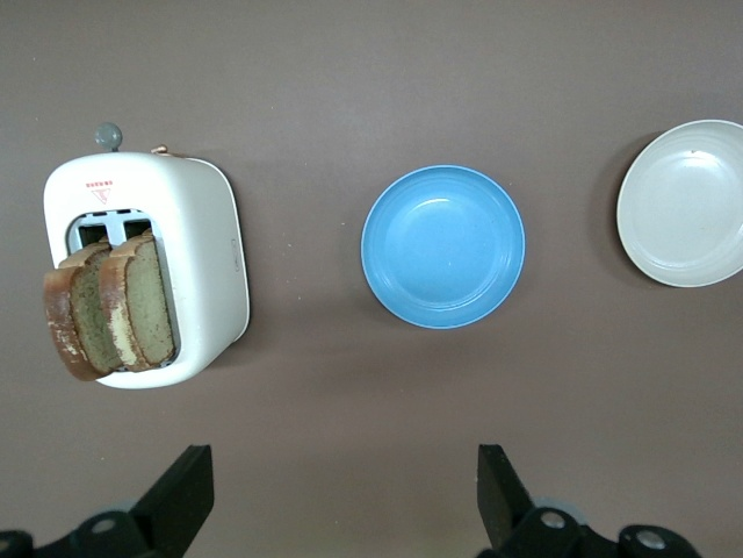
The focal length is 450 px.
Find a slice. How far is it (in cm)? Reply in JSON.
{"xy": [76, 319], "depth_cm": 35.1}
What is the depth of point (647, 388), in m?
0.61
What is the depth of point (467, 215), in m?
0.56
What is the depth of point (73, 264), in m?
0.36
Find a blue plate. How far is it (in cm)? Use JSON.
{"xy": [442, 238], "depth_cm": 56.2}
